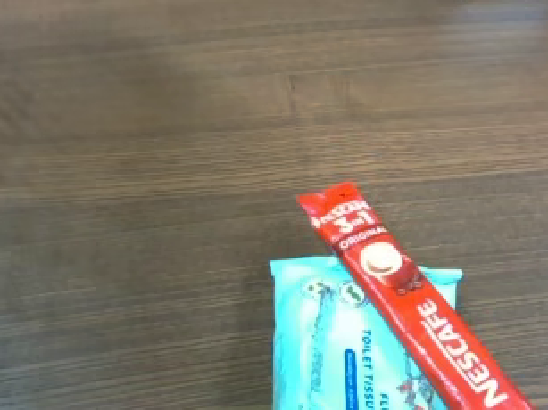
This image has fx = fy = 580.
Say which is more distant from the camera: pixel column 486, row 302 or pixel column 43, row 93. Reply in plain English.
Answer: Between pixel column 486, row 302 and pixel column 43, row 93, the greater distance from the camera belongs to pixel column 43, row 93.
what is distance between pixel column 47, row 90 and pixel column 507, row 182
Report lengths in millimetres. Roughly is fine. Reply in plain English.
Answer: A string stretched from pixel column 47, row 90 to pixel column 507, row 182 would measure 283 mm.
What's the distance from my viewpoint to pixel column 47, row 90 in millimetres? Roughly is fine. Reply in plain English.
Answer: Seen from the camera, pixel column 47, row 90 lies at a depth of 365 mm.
Checking: how far is pixel column 297, row 106 from my camera right now in millimetres? Roughly is fine. Reply in plain English.
Answer: In camera coordinates, pixel column 297, row 106 has a depth of 364 mm.
When you look at this photo, can you tell me which of the two, pixel column 125, row 250 or pixel column 188, row 22, is positioned farther away from the camera that took it? Reply in plain English.
Answer: Comparing how far pixel column 125, row 250 and pixel column 188, row 22 are from the camera, the farther is pixel column 188, row 22.
Where along the depth axis is pixel column 507, row 182, counting from the camera in millimetres? Roughly is fine. Reply in plain English.
Answer: The distance between the lens and pixel column 507, row 182 is 327 mm.
What's the straight distance from pixel column 188, row 22 over to pixel column 125, row 250 in millimetres? Roughly is fine. Reply in plain English.
Answer: Straight-line distance, pixel column 188, row 22 to pixel column 125, row 250: 204 mm.
Could you work out the distance between pixel column 486, row 302 and pixel column 43, row 93 in millimetres? Roughly is fine. Reply in plain English.
Answer: Straight-line distance, pixel column 486, row 302 to pixel column 43, row 93: 284 mm.
